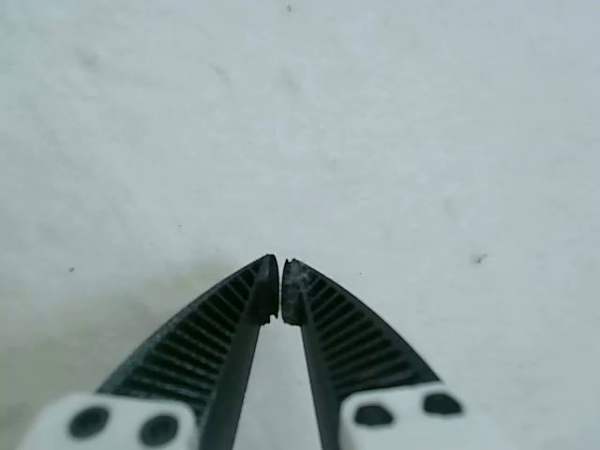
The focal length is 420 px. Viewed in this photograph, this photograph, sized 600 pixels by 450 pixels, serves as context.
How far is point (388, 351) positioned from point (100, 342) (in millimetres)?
96

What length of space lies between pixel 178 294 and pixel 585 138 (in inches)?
7.59

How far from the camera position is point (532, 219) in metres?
0.189

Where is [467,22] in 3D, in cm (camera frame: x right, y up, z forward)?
(7.4, 8.4, 18.2)

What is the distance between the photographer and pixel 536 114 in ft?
0.626

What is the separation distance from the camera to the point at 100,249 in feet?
0.464

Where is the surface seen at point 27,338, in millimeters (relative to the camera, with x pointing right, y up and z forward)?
(-85, -38, 136)

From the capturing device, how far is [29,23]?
14.3 cm

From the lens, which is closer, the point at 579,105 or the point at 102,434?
the point at 102,434

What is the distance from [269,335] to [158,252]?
0.160ft

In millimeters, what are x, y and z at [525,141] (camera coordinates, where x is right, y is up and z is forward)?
(102, 34, 189)

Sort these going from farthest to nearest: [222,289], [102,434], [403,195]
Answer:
[403,195], [222,289], [102,434]

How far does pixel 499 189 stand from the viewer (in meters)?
0.184

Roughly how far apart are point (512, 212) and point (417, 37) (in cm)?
8.5

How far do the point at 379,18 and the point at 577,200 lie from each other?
122 millimetres

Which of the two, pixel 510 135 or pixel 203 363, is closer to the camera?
pixel 203 363

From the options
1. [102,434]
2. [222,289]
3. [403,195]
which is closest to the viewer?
[102,434]

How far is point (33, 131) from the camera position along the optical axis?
0.462 ft

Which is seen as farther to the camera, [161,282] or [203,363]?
[161,282]

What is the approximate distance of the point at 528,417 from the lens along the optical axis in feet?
0.595

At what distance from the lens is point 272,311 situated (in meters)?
0.126

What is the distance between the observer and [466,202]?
0.179 m
